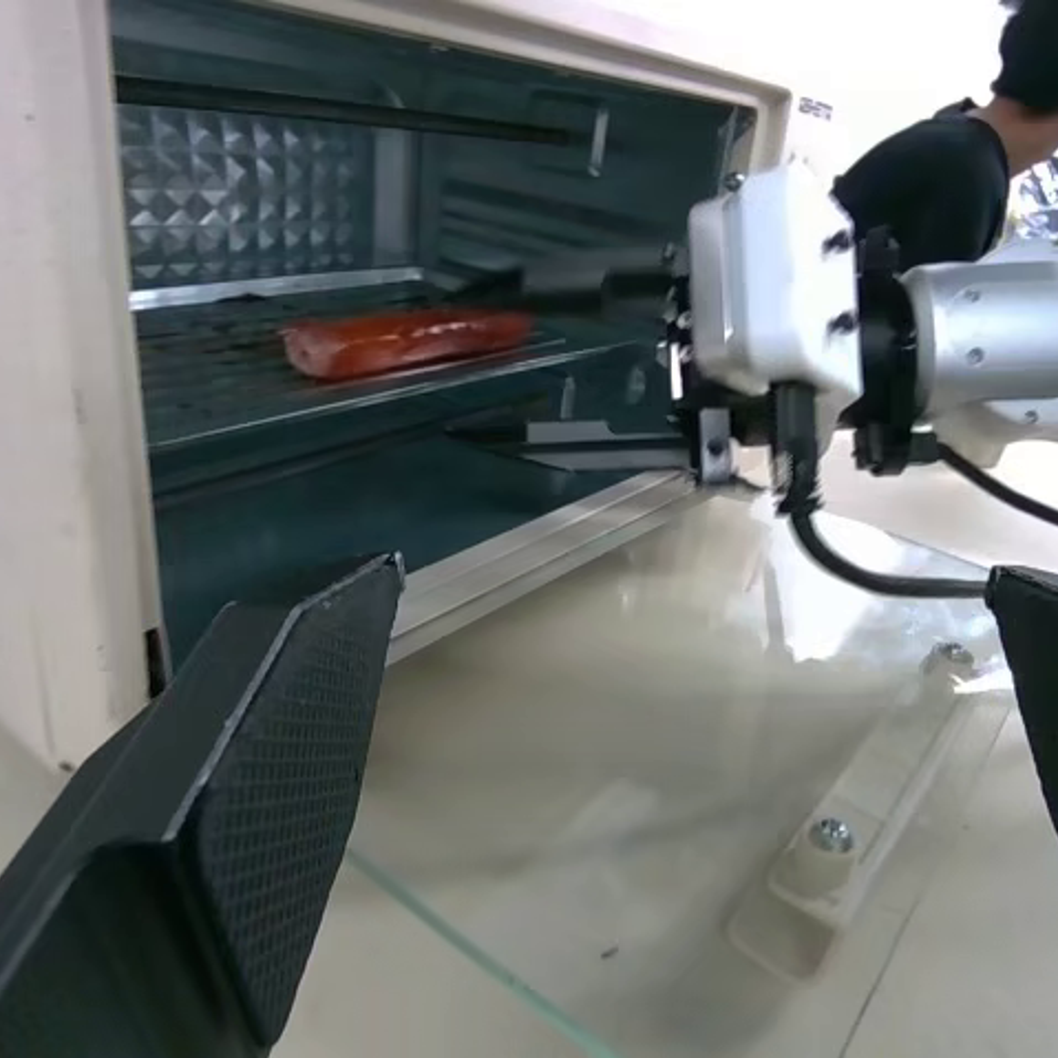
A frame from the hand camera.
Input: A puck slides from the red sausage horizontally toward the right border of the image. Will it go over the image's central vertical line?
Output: yes
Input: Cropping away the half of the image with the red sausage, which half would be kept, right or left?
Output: right
